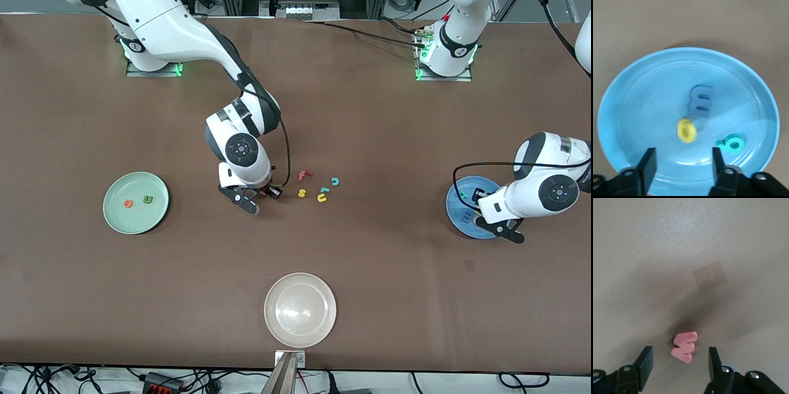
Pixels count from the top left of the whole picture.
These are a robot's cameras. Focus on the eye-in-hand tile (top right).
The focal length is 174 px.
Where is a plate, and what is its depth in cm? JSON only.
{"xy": [640, 97], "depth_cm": 19.2}
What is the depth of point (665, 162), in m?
0.227
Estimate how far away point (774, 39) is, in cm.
17.6
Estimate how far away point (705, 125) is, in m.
0.209
